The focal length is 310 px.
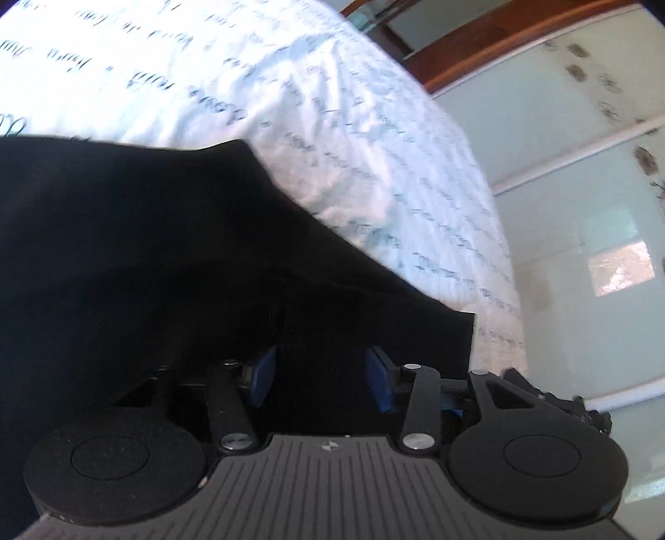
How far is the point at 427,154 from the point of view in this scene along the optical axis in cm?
42.0

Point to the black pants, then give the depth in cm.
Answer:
(146, 249), 12.0 cm

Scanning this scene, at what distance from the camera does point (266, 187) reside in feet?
0.542

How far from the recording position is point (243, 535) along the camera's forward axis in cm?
3.4

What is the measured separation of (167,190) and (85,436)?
0.113 m

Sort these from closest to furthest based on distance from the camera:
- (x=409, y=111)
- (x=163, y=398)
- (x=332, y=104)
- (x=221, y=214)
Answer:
(x=163, y=398), (x=221, y=214), (x=332, y=104), (x=409, y=111)

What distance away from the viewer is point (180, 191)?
0.432 feet

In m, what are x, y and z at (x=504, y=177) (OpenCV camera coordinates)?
(0.654, -0.371, 0.973)

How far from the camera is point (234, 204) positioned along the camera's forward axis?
0.152 meters

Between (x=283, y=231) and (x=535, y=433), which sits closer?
(x=535, y=433)

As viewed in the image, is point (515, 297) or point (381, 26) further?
point (381, 26)

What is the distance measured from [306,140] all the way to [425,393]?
21.2cm

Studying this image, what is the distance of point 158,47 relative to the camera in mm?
152

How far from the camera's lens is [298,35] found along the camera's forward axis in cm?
28.6

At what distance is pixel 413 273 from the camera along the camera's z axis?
280 mm

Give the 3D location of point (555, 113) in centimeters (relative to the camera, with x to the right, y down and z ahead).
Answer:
(88.0, -63.4, 82.4)

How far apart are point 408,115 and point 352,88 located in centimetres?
14.3

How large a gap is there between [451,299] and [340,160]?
0.626ft
